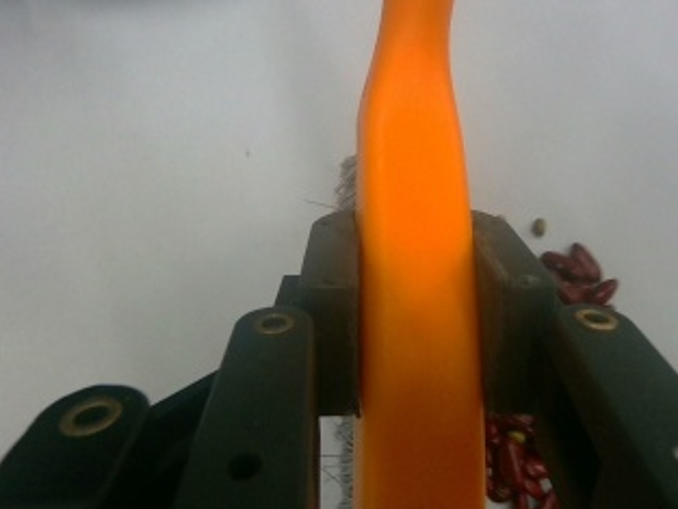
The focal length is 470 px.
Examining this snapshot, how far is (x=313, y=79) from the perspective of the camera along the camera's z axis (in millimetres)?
214

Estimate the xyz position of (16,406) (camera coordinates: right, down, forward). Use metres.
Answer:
(-0.121, 0.057, 0.184)

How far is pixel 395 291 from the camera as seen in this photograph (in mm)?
88

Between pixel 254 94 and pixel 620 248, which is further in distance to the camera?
pixel 254 94

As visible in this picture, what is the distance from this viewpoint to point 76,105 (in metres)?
0.227

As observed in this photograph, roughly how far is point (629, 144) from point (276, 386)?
187 mm

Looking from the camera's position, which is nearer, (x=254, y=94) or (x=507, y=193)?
(x=507, y=193)

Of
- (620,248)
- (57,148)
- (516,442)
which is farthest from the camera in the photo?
(57,148)

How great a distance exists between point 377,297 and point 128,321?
13.5 centimetres

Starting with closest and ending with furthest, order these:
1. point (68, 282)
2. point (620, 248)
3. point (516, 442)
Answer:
point (516, 442)
point (620, 248)
point (68, 282)

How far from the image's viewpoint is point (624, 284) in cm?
16.7

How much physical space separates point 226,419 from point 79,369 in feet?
0.514

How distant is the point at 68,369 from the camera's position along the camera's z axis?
18.6 cm

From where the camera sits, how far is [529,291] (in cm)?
7.5

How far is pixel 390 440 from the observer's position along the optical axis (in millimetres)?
82

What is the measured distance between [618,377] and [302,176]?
157mm

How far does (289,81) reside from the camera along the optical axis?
216 mm

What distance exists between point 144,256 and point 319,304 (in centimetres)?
14.1

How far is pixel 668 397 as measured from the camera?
54 mm

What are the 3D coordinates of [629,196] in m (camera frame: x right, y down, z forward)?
(0.114, -0.023, 0.177)

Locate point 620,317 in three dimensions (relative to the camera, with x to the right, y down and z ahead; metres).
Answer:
(0.045, 0.010, 0.072)

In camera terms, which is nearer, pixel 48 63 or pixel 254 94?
pixel 254 94

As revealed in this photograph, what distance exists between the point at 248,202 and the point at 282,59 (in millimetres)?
73
